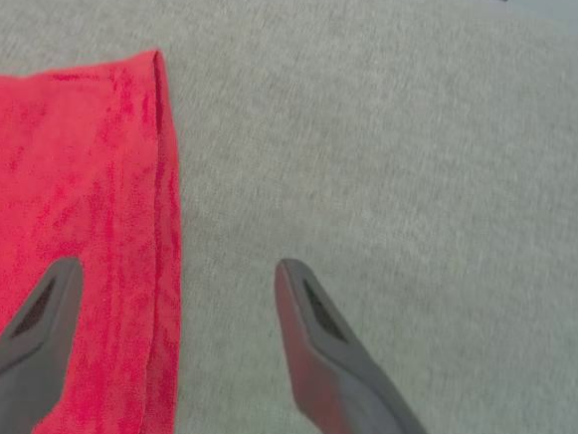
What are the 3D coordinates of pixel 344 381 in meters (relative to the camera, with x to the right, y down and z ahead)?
(0.008, 0.025, 0.081)

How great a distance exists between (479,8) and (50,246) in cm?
24.6

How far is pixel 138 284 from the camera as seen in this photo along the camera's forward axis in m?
0.18

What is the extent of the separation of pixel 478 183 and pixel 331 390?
18.1cm

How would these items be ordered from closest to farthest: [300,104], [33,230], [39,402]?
[39,402] < [33,230] < [300,104]

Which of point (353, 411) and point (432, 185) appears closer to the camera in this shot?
point (353, 411)

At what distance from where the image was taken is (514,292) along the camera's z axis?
232 millimetres

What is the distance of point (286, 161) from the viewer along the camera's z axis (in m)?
0.21

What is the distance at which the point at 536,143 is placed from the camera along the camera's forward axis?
259mm

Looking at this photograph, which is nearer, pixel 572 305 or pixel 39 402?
pixel 39 402

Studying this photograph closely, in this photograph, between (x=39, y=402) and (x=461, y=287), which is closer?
(x=39, y=402)

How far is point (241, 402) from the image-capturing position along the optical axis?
18.4cm

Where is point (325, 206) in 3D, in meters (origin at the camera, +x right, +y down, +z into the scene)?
(0.014, -0.004, 0.213)

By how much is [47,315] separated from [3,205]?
0.367ft

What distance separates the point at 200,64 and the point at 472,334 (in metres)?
0.16

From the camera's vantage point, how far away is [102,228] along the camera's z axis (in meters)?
0.18

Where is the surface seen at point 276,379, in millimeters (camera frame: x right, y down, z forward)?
(-6, 60, 190)

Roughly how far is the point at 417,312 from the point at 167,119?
12.6 centimetres

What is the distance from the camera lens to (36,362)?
76 millimetres

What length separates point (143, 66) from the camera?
201 millimetres

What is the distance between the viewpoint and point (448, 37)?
26.4cm

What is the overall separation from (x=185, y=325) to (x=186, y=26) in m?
0.13

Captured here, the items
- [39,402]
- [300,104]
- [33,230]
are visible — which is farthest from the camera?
[300,104]
